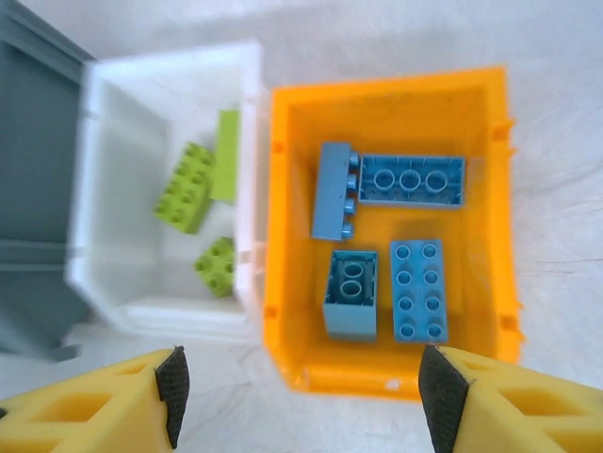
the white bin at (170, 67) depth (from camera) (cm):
22.9
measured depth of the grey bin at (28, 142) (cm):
23.9
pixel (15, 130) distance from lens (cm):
22.9
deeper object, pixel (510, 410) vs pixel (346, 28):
pixel (346, 28)
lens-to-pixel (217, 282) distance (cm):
26.4
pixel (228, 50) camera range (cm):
21.8
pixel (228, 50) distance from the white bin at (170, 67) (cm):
4.1
